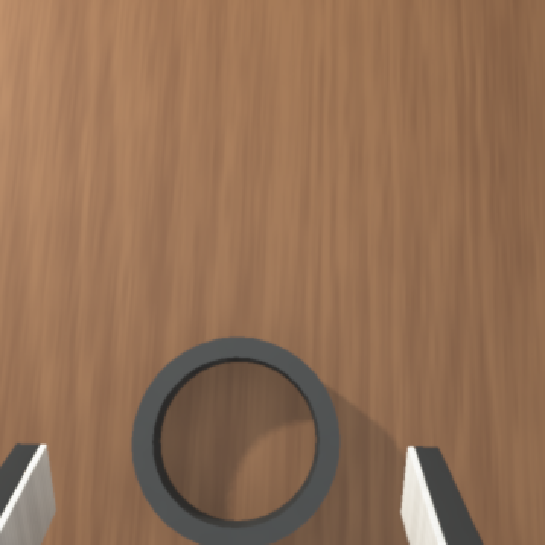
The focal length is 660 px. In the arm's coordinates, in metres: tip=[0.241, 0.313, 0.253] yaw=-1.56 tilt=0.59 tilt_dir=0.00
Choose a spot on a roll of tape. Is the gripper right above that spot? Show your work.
Roll of tape: at (166, 490)
Where the gripper would land: (247, 452)
Gap right in the picture ≈ -0.035 m
Gap up in the picture ≈ -0.016 m
Picture right, in the arm's axes = (cos(yaw), sin(yaw)) = (cos(-1.56), sin(-1.56)) = (0.011, -1.000)
Picture up, in the arm's axes = (-sin(yaw), cos(yaw)) = (1.000, 0.011)
Move = gap right × picture right + gap up × picture up = -0.035 × (0.011, -1.000) + (-0.016) × (1.000, 0.011) = (-0.016, 0.035) m
New position = tip + move = (0.241, 0.313) + (-0.016, 0.035) = (0.225, 0.348) m
Distance to move = √((-0.016)² + 0.035²) = 0.038 m
Lined up (within 0.02 m)? 0.038 ≥ 0.02, so no
